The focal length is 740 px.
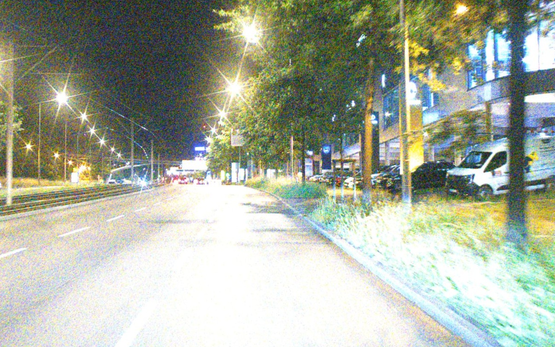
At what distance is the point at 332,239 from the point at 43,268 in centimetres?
777

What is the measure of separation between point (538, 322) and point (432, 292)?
265cm

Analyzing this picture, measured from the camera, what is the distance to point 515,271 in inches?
332

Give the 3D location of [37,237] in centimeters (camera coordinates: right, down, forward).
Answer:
(-542, 137, 1667)

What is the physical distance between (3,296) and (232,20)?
50.8 ft

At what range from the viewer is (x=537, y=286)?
299 inches

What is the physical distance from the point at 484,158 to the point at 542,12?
21301 mm

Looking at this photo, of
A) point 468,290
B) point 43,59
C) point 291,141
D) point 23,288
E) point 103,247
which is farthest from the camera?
point 291,141

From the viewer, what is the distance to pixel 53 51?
35.3 m

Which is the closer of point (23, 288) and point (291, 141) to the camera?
point (23, 288)

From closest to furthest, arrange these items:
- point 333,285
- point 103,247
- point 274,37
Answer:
point 333,285, point 103,247, point 274,37

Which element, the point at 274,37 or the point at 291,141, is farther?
the point at 291,141

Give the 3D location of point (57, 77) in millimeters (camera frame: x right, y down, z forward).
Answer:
(-10475, -4338, 35164)

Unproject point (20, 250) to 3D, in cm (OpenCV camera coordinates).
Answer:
(-490, 140, 1407)

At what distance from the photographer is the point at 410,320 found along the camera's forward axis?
7805 mm

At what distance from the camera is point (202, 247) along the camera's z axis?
15.2 meters

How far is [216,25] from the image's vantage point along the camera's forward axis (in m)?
23.0

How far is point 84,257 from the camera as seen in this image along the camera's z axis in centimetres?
1311

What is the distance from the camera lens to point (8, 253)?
1338 cm

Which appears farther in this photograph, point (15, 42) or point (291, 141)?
point (291, 141)

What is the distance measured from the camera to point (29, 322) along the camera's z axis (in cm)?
746

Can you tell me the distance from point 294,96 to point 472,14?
31550 mm

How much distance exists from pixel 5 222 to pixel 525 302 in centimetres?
1799
